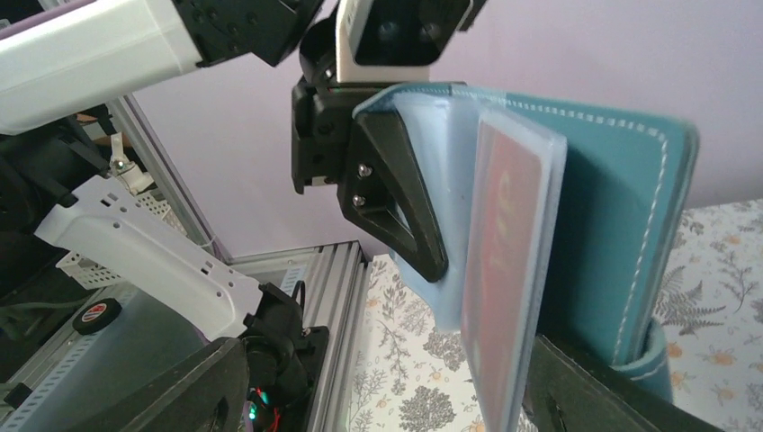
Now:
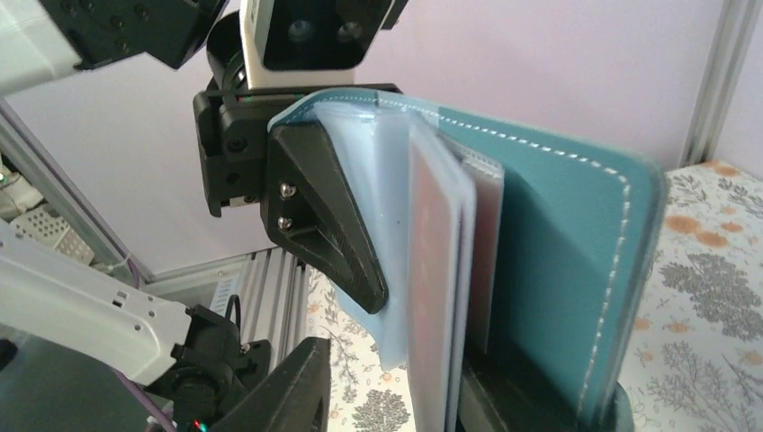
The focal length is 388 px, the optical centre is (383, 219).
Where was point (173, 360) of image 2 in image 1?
[244, 327]
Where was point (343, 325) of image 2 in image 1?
[398, 321]
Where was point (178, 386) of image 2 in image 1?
[247, 352]
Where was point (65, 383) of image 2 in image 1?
[154, 342]
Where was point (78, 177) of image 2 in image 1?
[181, 165]
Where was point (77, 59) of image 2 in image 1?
[199, 58]
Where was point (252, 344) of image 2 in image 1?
[312, 328]
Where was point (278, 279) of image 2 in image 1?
[341, 272]
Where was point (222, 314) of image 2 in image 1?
[289, 295]
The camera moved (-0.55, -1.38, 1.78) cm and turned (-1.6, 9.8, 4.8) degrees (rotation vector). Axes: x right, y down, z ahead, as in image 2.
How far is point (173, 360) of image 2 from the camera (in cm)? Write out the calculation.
Same point in image 1: (244, 327)
Lens distortion: small
With the camera's turn undone = (244, 327) rotated by (1.6, -9.8, -4.8) degrees = (175, 338)
Disparity in y = 338 - 360 = -22 px
Pixels from centre = 338 - 219 = 119 px
Depth = (focal length * move down - pixels from centre * move ahead) / disparity = (388 * (-1.38) - 119 * 1.78) / (-22) = (-535.44 - 211.82) / (-22) = -747.26 / (-22) = 34.0 cm
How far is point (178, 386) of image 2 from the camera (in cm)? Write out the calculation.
Same point in image 1: (247, 352)
Lens distortion: small
With the camera's turn undone = (247, 352) rotated by (1.6, -9.8, -4.8) degrees = (181, 364)
Disparity in y = 364 - 386 = -22 px
Pixels from centre = 364 - 219 = 145 px
Depth = (focal length * move down - pixels from centre * move ahead) / disparity = (388 * (-1.38) - 145 * 1.78) / (-22) = (-535.44 - 258.1) / (-22) = -793.54 / (-22) = 36.1 cm
